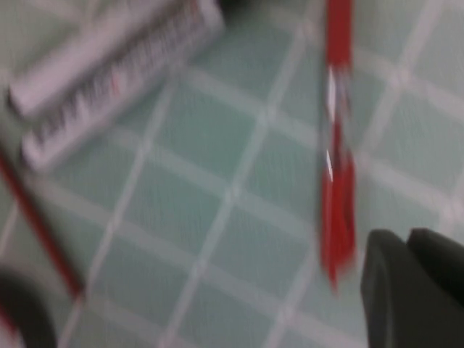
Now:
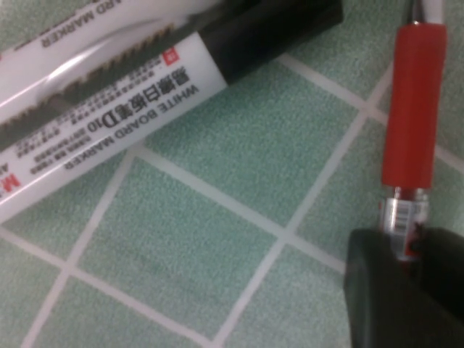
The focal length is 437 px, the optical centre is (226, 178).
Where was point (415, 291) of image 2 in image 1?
on the gripper
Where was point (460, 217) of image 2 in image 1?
[371, 98]
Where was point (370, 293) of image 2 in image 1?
on the gripper
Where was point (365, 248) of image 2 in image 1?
on the gripper
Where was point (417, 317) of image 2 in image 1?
on the gripper
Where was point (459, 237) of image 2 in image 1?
on the gripper
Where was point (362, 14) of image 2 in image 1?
out of view
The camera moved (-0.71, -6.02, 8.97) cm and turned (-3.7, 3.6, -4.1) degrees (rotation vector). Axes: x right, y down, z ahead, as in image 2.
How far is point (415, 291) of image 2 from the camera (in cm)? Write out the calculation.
In image 1: it moves with the camera, so can't triangulate
Depth by eye: about 8.3 cm
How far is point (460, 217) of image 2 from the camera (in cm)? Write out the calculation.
In image 1: (371, 98)
Lens distortion: small
Without the rotation = (371, 98) rotated by (3.7, -3.6, 4.1) degrees = (349, 80)
Disparity in y = 80 - 217 = -137 px
Pixels from centre = 80 - 178 = -98 px
Depth = (focal length * move down - pixels from centre * move ahead) / disparity = (437 * (-6.02) - (-98) * 8.97) / (-137) = (-2630.74 - (-879.06)) / (-137) = -1751.68 / (-137) = 12.8 cm
